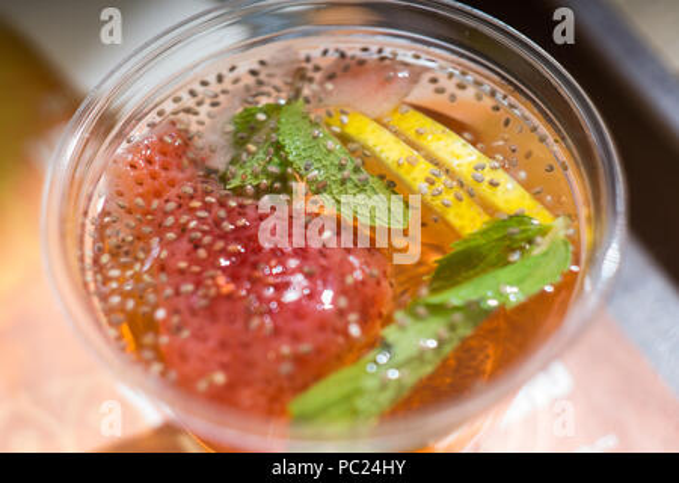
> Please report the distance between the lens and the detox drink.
That's 0.168 m.
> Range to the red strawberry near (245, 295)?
Around 0.161 m.
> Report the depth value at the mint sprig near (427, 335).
About 0.158 m from the camera.
